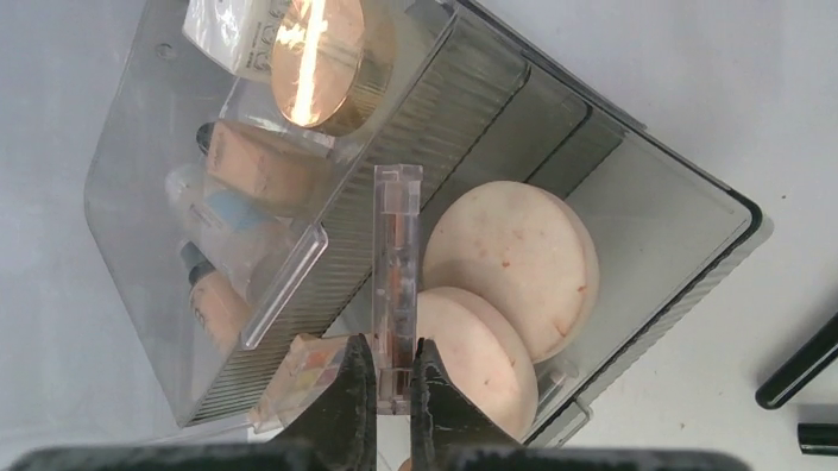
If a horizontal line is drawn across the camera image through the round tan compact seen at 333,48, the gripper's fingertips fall below it.
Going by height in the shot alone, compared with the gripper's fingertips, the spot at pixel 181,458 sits lower.
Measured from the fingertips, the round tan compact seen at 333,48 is 113 mm away.
